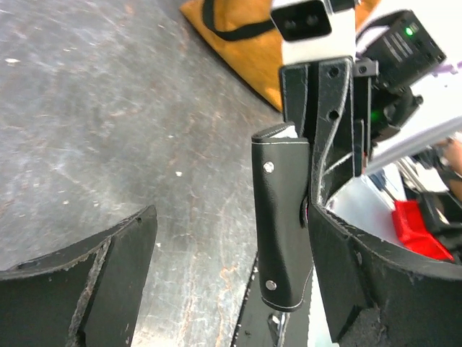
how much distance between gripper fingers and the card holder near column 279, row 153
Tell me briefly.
The card holder sits 4.2 cm from the gripper's fingertips.
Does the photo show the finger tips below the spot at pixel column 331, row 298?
No.
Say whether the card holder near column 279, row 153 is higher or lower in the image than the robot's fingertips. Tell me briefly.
The card holder near column 279, row 153 is higher in the image.
